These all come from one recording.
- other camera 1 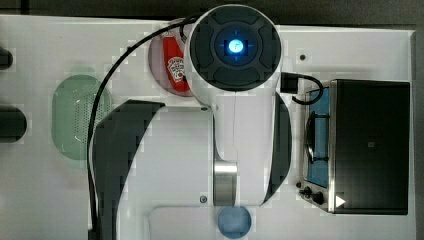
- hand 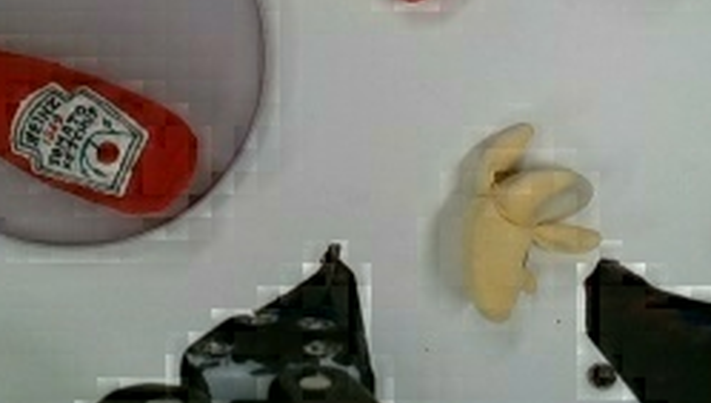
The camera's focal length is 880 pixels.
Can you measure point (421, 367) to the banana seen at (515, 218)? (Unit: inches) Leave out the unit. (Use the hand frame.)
4.6
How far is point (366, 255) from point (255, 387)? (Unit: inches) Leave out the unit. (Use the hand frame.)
18.8
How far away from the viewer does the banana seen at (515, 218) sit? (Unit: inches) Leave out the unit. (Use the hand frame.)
23.1
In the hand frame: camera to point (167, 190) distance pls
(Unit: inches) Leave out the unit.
20.6
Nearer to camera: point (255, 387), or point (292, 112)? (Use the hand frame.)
point (255, 387)
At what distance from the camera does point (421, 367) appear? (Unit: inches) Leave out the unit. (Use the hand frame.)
23.5
